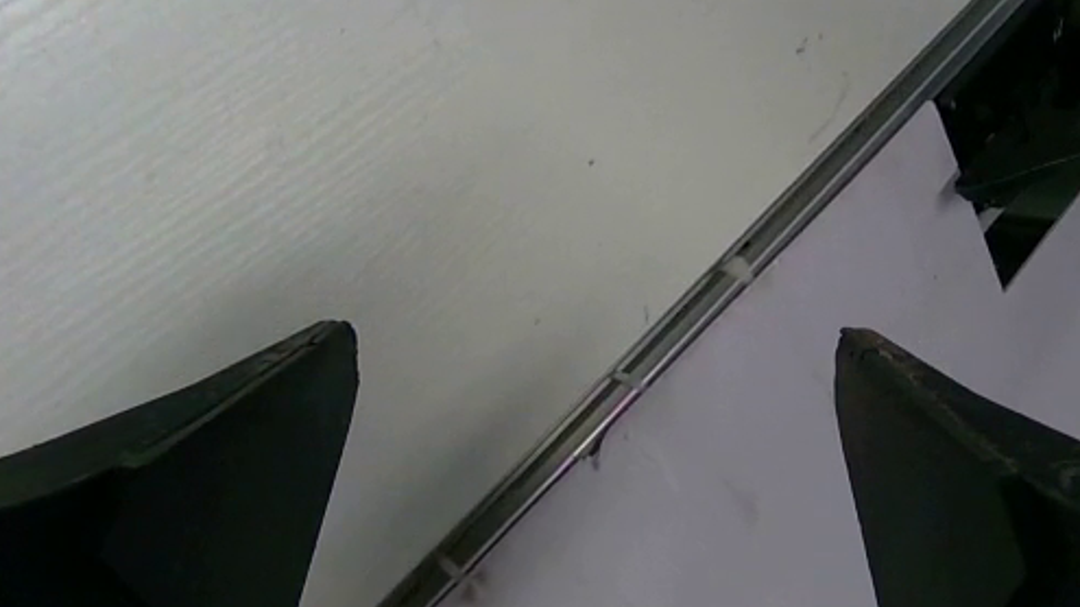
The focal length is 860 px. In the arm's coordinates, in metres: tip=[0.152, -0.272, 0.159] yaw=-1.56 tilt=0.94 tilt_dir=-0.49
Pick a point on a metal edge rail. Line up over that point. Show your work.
Metal edge rail: at (579, 435)
Where the gripper would land: (356, 261)
Error right in the picture ≈ 0.081 m
Error up in the picture ≈ -0.071 m
Picture right, in the arm's axes = (cos(yaw), sin(yaw)) = (cos(-1.56), sin(-1.56)) = (0.011, -1.000)
Picture up, in the arm's axes = (-sin(yaw), cos(yaw)) = (1.000, 0.011)
Move = error right × picture right + error up × picture up = 0.081 × (0.011, -1.000) + (-0.071) × (1.000, 0.011) = (-0.070, -0.082) m
Target = tip + move = (0.152, -0.272) + (-0.070, -0.082) = (0.082, -0.354) m
Distance to move = √((-0.070)² + (-0.082)²) = 0.108 m
Lined up before the move (within 0.02 m)? 0.108 ≥ 0.02, so no
